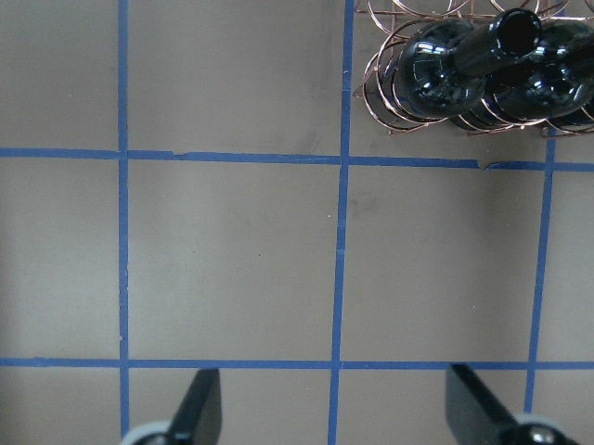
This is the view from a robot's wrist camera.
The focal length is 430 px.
Horizontal alignment with the bottle at [549, 85] requires moving which way, left or right?
(A) right
(B) left
A

Find how much the bottle at [549, 85] is above or below the end effector axis, per the wrist camera.
(A) down by 5.7 inches
(B) up by 5.7 inches
B

For this image, determine the depth of the bottle at [549, 85].
(A) 5.7 inches
(B) 12.3 inches
B

